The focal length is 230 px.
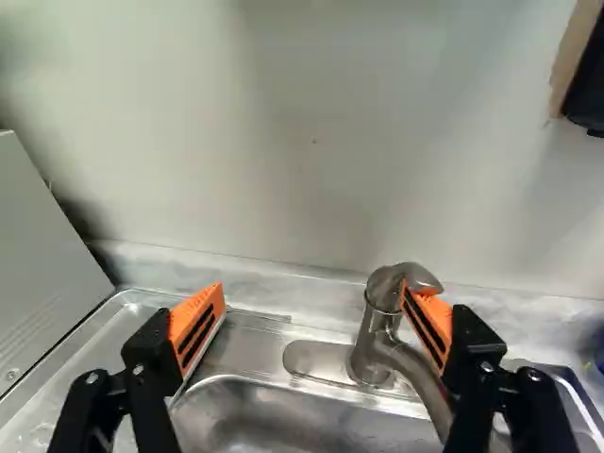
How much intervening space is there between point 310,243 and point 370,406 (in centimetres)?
24.4

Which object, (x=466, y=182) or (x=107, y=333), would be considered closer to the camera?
(x=466, y=182)

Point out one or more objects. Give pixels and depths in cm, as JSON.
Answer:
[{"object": "silvery metal tap", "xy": [371, 343], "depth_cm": 26.6}, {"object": "lever", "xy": [418, 273], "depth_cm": 16.9}]

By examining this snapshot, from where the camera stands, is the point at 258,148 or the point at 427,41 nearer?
the point at 427,41

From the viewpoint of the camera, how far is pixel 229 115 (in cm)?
27.8

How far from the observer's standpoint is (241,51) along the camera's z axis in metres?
0.24

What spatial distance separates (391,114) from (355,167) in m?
0.07

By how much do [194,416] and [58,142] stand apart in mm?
470

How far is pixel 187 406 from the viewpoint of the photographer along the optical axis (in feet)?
1.02

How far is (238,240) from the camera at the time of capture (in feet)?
1.27

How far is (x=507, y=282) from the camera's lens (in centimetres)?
34.1

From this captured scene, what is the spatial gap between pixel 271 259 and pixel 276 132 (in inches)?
8.25

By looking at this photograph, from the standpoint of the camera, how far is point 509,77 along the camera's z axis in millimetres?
212

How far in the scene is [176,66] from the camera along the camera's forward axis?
0.26 m

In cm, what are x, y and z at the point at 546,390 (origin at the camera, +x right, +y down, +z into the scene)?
(10.0, 6.5, 9.1)

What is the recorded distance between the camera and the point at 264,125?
277 mm

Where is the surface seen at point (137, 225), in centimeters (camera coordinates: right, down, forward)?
(-31.8, -2.0, 41.1)

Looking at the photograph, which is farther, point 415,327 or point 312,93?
point 312,93
